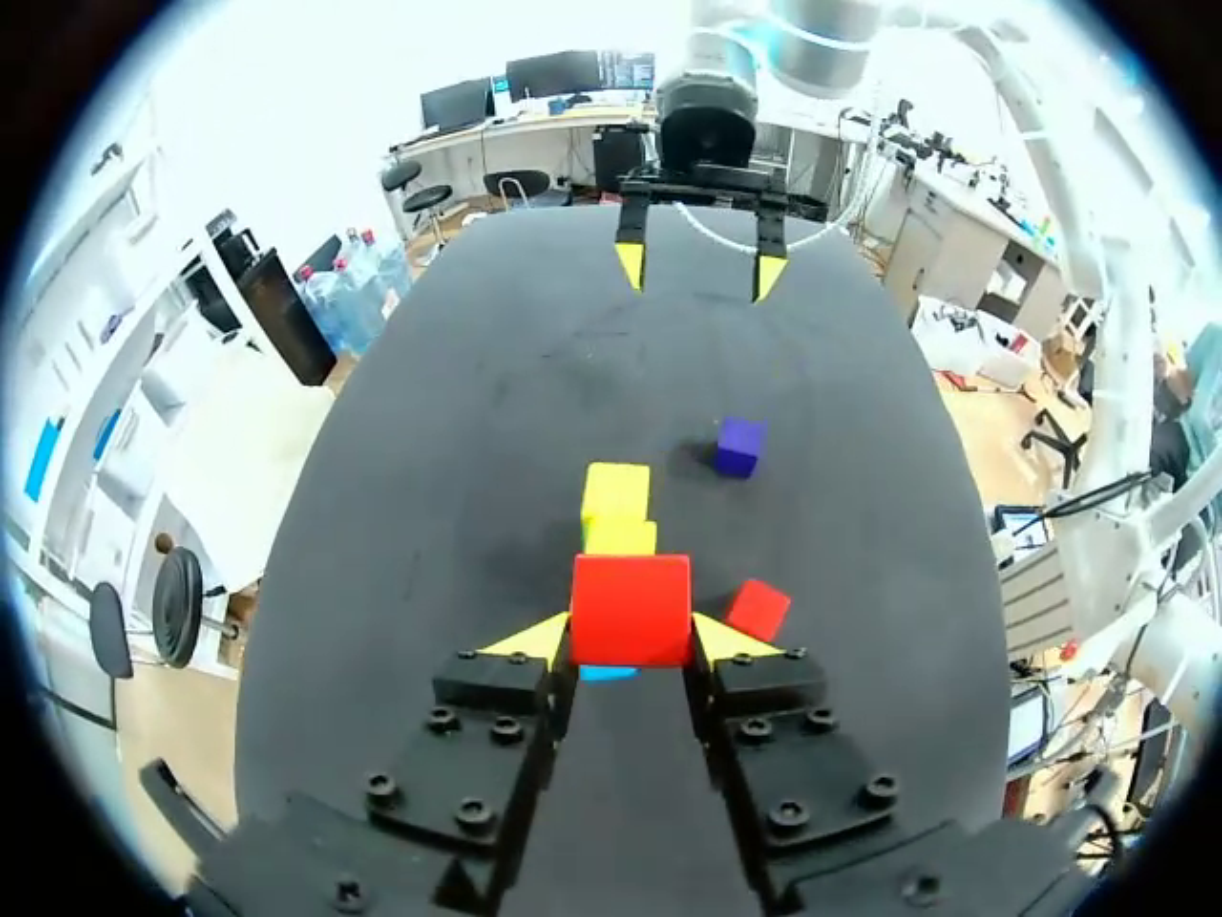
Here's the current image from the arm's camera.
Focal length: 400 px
Would the yellow cube at (621,535) need a longer hook than the purple cube at (739,440) to pull it in to the camera?
no

Someone ordered these by distance from the lens, farthest first: the purple cube at (739,440), then the red cube at (631,619). Is that wrong or correct?
correct

With y measured upward from the image's bottom edge, which of the purple cube at (739,440) or the red cube at (631,619) comes first when sorting by y ascending?
the red cube

If the photo is rotated 90 degrees clockwise, which ends up farther right: the red cube at (631,619) or the purple cube at (739,440)?
the purple cube

